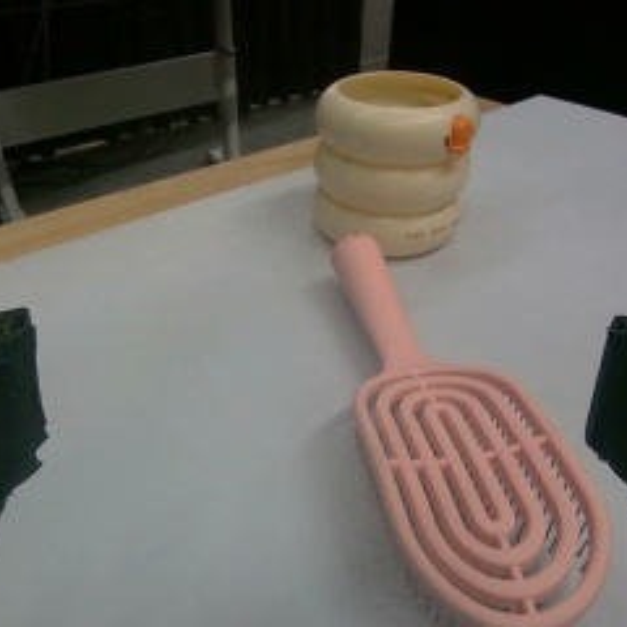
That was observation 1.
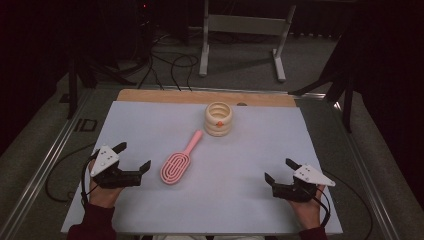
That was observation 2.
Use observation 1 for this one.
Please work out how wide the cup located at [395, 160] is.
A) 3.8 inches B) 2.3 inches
A)
